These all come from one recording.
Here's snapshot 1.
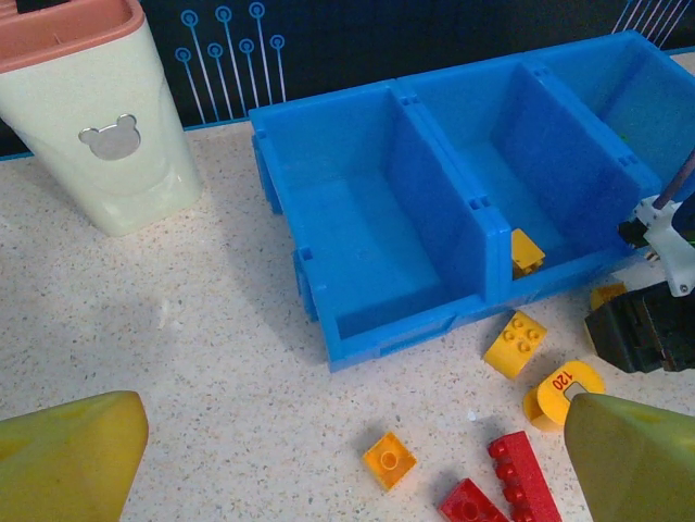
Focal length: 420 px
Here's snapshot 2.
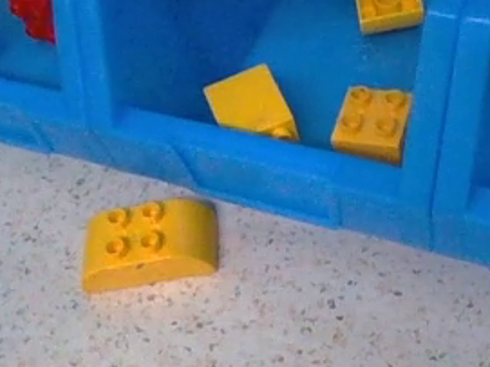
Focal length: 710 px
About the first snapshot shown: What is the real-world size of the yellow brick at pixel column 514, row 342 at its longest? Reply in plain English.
The true length of the yellow brick at pixel column 514, row 342, not its pixel size, is 2.3 in.

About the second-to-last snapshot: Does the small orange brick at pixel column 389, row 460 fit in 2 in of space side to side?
Yes.

